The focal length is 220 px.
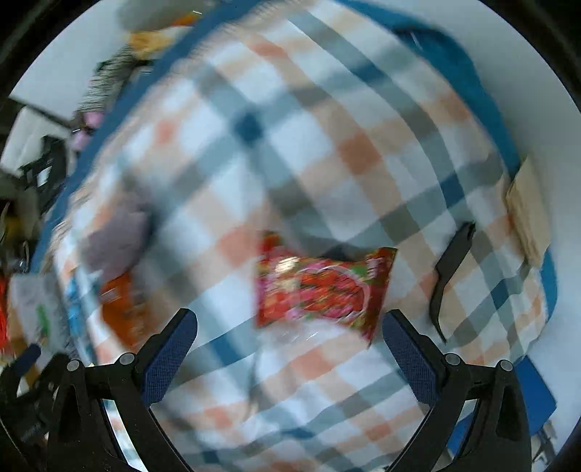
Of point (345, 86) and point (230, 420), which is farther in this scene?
point (230, 420)

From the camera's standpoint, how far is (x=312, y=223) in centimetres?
16.3

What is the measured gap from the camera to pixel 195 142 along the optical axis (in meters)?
0.16

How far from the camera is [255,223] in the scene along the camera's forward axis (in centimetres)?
16.1

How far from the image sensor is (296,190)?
0.16 meters

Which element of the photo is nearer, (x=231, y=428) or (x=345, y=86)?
(x=345, y=86)

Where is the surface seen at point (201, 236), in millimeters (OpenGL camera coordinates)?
(-68, 8, -165)

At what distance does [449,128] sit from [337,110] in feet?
0.34

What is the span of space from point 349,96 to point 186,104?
142mm

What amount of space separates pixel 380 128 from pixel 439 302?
0.503 ft

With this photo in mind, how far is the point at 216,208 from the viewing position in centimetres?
16.1

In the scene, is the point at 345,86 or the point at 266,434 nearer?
the point at 345,86

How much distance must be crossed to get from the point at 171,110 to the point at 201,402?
0.942 ft

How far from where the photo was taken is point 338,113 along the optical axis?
5.82 inches

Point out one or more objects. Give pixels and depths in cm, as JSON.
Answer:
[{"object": "red packet", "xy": [320, 287], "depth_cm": 15.4}]

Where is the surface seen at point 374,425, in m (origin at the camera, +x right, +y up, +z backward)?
(0.088, -0.182, -0.162)

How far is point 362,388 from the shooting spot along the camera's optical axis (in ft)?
0.54

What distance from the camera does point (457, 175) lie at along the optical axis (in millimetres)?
148
